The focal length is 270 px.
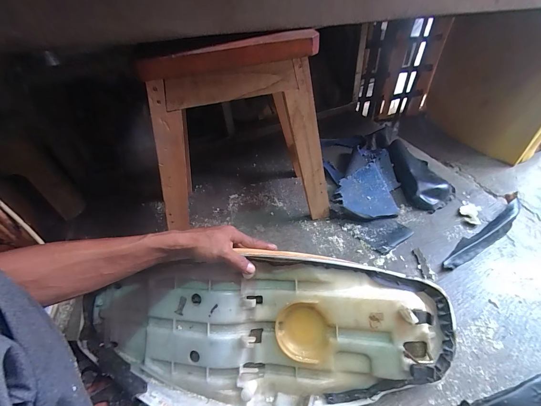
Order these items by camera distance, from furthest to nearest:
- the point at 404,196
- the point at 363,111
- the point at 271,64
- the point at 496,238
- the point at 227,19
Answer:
the point at 363,111 → the point at 404,196 → the point at 496,238 → the point at 271,64 → the point at 227,19

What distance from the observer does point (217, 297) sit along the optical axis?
1.531 feet

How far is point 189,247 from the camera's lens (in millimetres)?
408

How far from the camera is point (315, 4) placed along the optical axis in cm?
42.2

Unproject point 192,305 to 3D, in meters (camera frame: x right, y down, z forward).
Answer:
(-0.140, 0.183, 0.476)

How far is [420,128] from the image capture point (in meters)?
1.256

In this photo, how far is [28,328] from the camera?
24.6cm

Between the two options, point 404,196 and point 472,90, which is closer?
point 404,196

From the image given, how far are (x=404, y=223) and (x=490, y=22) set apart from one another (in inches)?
28.86

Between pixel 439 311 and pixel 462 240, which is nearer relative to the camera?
pixel 439 311

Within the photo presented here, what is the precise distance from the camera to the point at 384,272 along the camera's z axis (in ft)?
1.539

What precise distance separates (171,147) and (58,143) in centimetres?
58.7

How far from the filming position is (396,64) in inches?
45.51

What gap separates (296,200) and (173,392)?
56.1cm

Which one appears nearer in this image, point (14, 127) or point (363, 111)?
point (14, 127)

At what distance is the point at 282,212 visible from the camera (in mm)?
808

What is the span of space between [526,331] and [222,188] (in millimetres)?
822

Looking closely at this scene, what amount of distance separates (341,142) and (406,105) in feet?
1.872

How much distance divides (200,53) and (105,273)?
1.166ft

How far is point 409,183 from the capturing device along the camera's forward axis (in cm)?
78.9

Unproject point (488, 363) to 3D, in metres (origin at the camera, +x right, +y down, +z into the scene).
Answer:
(0.403, 0.296, 0.490)

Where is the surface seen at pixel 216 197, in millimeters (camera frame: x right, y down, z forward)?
(-178, -16, 870)

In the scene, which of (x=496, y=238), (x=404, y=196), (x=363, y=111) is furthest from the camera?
(x=363, y=111)
